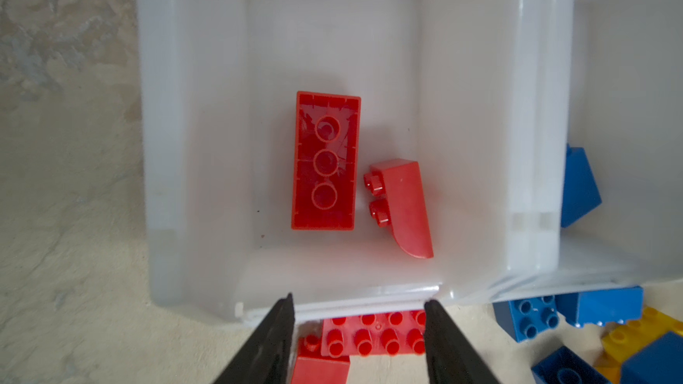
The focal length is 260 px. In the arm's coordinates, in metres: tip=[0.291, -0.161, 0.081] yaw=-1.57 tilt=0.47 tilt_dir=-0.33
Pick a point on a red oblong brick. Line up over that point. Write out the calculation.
Red oblong brick: at (324, 161)
Where the gripper would land: (348, 285)
Offset right in the picture ≈ -0.009 m
Offset up in the picture ≈ 0.053 m
Picture right, in the arm's axes = (cos(yaw), sin(yaw)) = (cos(-1.57), sin(-1.57)) = (0.001, -1.000)
Picture up, in the arm's axes = (-sin(yaw), cos(yaw)) = (1.000, 0.001)
Move = offset right · picture right + offset up · picture up = -0.009 · (0.001, -1.000) + 0.053 · (1.000, 0.001) = (0.053, 0.009) m
Target = tip + move = (0.291, -0.161) + (0.053, 0.009) = (0.344, -0.152) m
Distance to move = √(0.053² + 0.009²) = 0.054 m
Already lined up (within 0.02 m)? 0.054 ≥ 0.02, so no
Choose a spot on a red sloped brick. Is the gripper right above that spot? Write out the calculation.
Red sloped brick: at (405, 208)
Where the gripper would land: (348, 285)
Offset right in the picture ≈ 0.030 m
Offset up in the picture ≈ 0.031 m
Picture right, in the arm's axes = (cos(yaw), sin(yaw)) = (cos(-1.57), sin(-1.57)) = (0.001, -1.000)
Picture up, in the arm's axes = (-sin(yaw), cos(yaw)) = (1.000, 0.001)
Move = offset right · picture right + offset up · picture up = 0.030 · (0.001, -1.000) + 0.031 · (1.000, 0.001) = (0.031, -0.030) m
Target = tip + move = (0.291, -0.161) + (0.031, -0.030) = (0.322, -0.191) m
Distance to move = √(0.031² + (-0.030)²) = 0.043 m
Lined up (within 0.02 m)? 0.043 ≥ 0.02, so no
